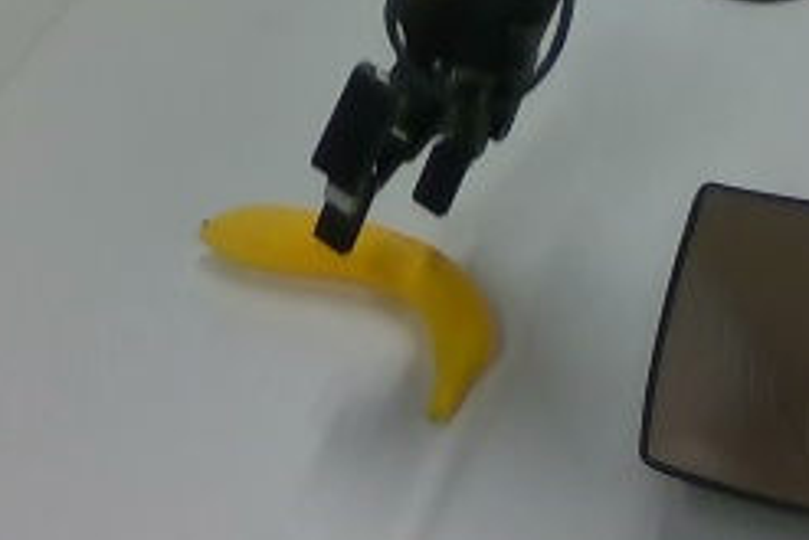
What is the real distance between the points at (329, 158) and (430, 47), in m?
0.07
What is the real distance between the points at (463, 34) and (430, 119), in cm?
5.1
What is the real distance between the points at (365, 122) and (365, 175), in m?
0.03
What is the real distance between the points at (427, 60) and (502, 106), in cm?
10.7
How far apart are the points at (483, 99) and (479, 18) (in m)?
0.07
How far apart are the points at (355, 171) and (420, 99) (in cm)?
4.9
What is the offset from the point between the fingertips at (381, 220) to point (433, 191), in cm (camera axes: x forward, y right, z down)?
3.0, 2.9, -1.4
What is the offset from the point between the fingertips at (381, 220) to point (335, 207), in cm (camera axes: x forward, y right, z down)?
-5.6, -2.4, -1.0
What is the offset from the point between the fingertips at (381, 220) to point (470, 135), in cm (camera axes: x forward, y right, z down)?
-0.2, 4.6, -4.4
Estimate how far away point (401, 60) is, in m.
0.97
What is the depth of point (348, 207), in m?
0.98
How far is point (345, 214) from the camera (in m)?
0.98
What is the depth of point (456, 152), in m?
1.06
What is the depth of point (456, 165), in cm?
105.9
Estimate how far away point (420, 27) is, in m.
0.96
